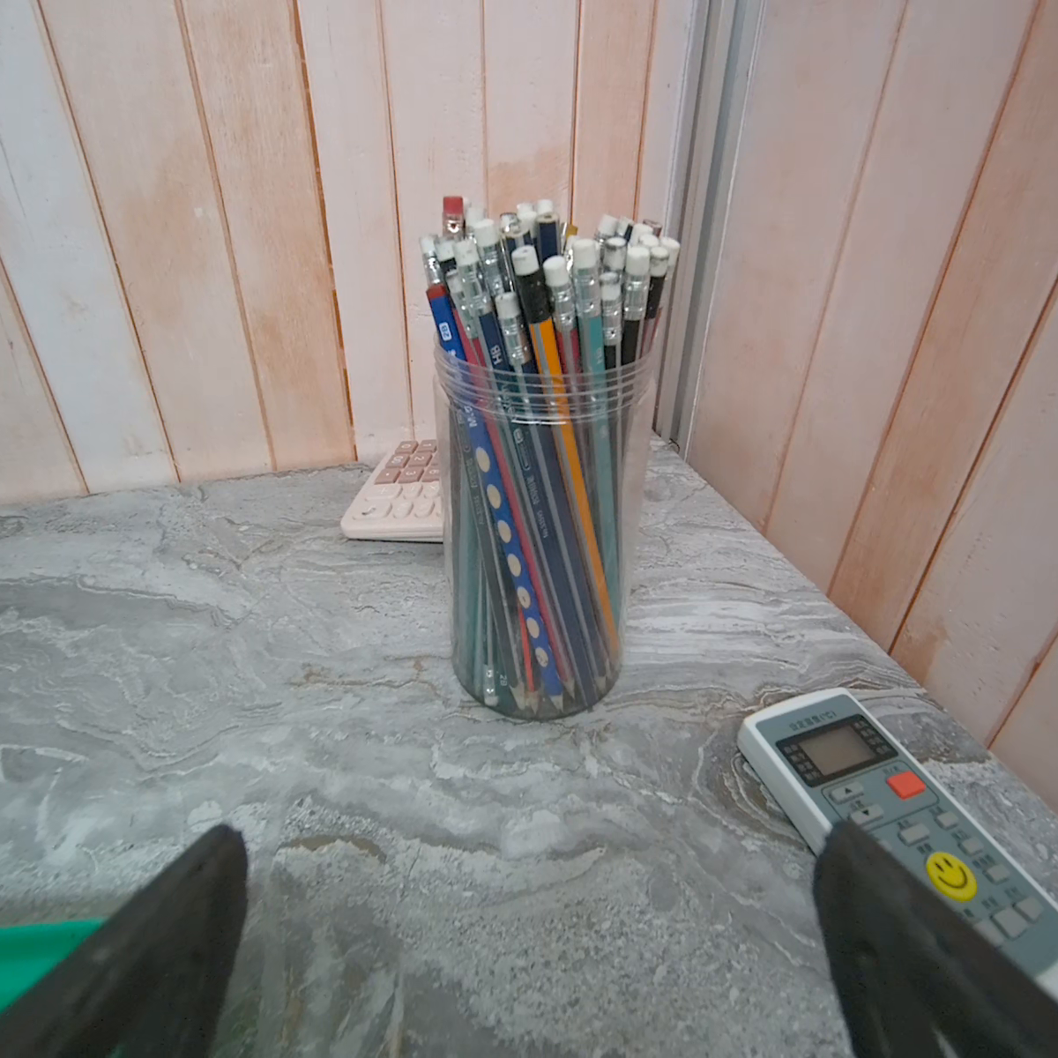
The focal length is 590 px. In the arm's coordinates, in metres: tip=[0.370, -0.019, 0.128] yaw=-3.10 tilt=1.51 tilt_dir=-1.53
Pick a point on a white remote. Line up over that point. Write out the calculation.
White remote: at (933, 853)
Going straight down, the gripper lands: below the picture
Error right in the picture ≈ 0.140 m
Error up in the picture ≈ 0.061 m
Picture right, in the arm's axes = (cos(yaw), sin(yaw)) = (cos(-3.10), sin(-3.10)) = (-0.999, -0.042)
Picture up, in the arm's axes = (-sin(yaw), cos(yaw)) = (0.042, -0.999)
Move = error right × picture right + error up × picture up = 0.140 × (-0.999, -0.042) + 0.061 × (0.042, -0.999) = (-0.137, -0.067) m
Goal = tip + move = (0.370, -0.019) + (-0.137, -0.067) = (0.233, -0.086) m
Distance to move = √((-0.137)² + (-0.067)²) = 0.153 m
Lined up before the move (within 0.02 m)? 0.153 ≥ 0.02, so no
